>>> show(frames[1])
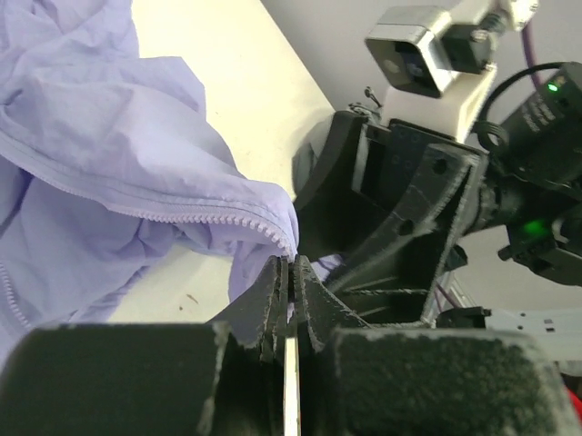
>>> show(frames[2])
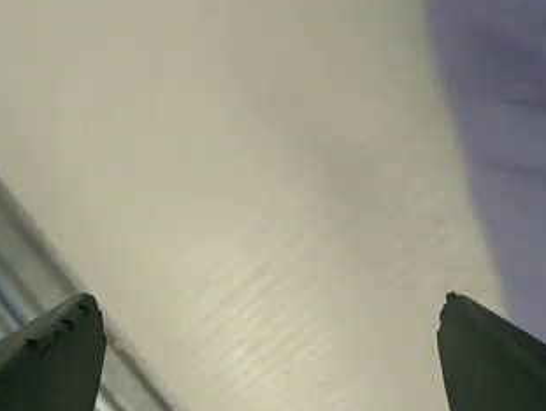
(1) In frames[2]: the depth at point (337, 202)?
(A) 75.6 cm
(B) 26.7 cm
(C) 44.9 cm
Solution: B
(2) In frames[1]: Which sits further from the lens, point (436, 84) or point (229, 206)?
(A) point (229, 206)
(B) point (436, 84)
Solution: B
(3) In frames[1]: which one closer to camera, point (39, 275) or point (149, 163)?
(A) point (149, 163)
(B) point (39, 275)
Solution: A
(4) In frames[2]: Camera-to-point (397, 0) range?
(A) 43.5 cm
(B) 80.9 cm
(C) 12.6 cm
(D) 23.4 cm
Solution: D
